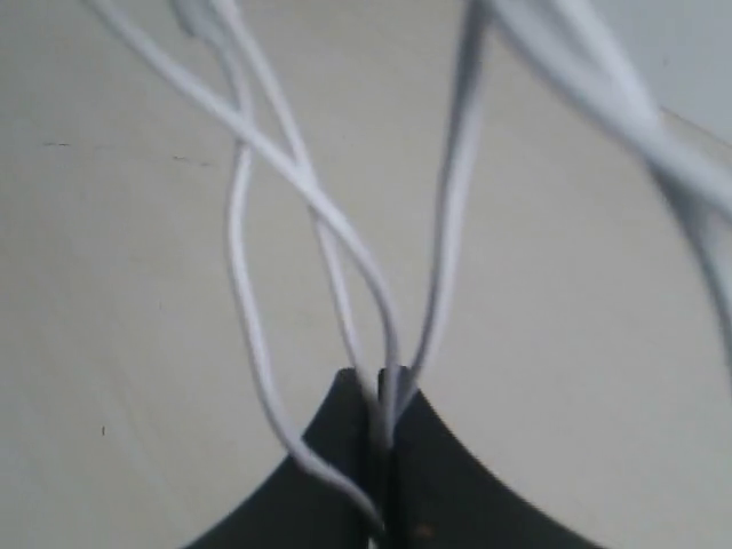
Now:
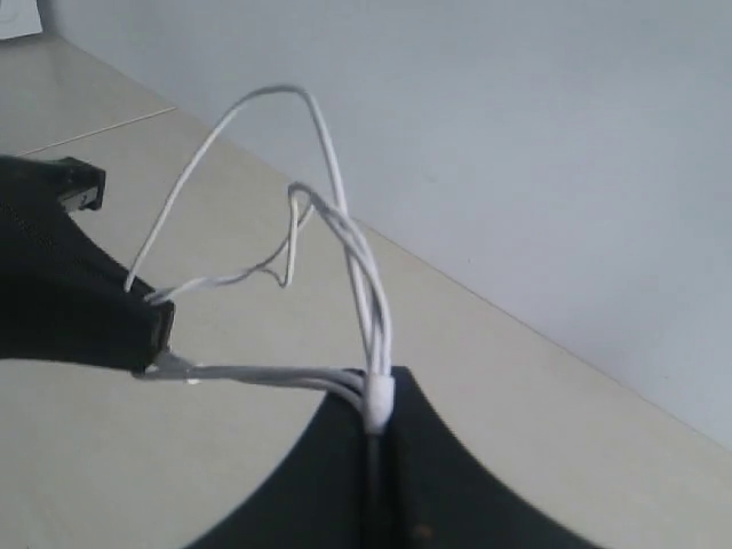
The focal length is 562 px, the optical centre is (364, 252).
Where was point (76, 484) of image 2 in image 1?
[165, 352]
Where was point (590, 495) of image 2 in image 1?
out of view
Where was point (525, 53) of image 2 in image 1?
out of view
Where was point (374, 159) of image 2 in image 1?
out of view
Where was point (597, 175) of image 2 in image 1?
out of view
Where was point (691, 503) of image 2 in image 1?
out of view
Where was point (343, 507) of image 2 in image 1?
on the gripper
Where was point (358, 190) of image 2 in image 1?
out of view
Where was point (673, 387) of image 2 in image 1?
out of view
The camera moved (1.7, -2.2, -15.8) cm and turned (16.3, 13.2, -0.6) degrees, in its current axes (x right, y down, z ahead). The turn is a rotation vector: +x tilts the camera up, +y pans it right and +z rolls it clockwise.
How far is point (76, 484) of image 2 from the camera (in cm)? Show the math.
Match in image 1: (165, 352)
Lens distortion: small
Without the rotation = (165, 352) rotated by (-16.3, -13.2, 0.6) degrees = (-32, 554)
Shift in x = -32 − 76 = -108 px
Pixels from centre = -32 − 364 = -396 px
Depth = (focal length × move right − pixels from centre × move ahead) ÷ shift = (562 × 1.7 − (-396) × (-15.8)) ÷ (-108) = (955.4 − 6256.8) ÷ (-108) = -5301.4 ÷ (-108) = 49.1 cm
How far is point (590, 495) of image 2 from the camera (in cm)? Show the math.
Match in image 1: out of view, so can't triangulate
Estimated depth ≈ 55.2 cm
